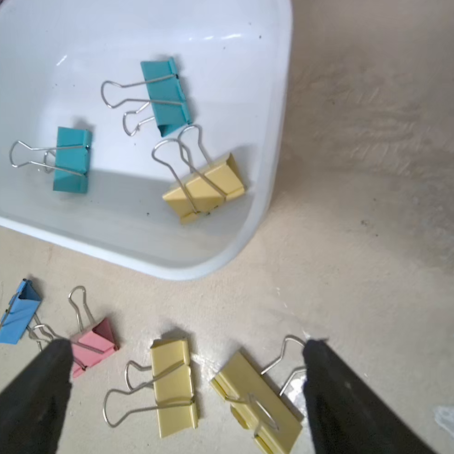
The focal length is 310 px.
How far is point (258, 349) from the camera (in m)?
0.199
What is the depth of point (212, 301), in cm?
21.6
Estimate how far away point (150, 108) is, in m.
0.251
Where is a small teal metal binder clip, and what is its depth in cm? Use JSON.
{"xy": [172, 116], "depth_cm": 22.8}
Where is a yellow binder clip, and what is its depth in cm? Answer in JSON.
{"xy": [212, 185], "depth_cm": 20.1}
